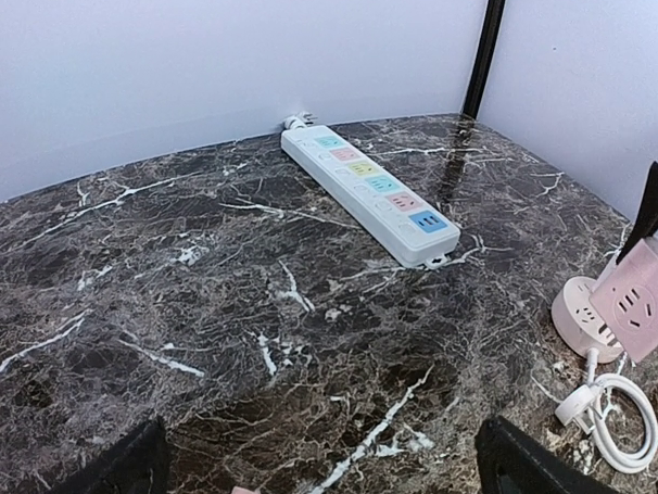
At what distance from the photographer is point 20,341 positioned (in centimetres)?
25.2

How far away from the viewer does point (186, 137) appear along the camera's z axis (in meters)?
0.555

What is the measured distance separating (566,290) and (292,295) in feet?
0.932

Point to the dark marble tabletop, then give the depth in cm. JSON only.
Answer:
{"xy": [198, 312], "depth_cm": 31.2}

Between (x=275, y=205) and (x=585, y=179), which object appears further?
(x=585, y=179)

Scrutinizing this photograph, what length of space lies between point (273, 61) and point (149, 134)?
9.12 inches

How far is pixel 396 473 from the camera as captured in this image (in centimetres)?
22.2

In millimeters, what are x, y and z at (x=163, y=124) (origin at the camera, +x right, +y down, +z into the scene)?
(-257, -192, 521)

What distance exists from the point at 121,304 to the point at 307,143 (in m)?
0.335

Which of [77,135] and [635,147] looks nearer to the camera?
[77,135]

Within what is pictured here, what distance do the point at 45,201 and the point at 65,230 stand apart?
0.096m

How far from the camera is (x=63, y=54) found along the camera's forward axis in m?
0.371

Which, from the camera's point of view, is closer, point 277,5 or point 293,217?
point 293,217

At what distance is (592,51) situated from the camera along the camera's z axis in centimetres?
56.4

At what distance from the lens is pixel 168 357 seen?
0.894ft

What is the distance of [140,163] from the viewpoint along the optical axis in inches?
19.64

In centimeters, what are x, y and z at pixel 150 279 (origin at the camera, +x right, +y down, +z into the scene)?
(-17.3, 3.2, 33.3)

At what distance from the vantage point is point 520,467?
0.231ft
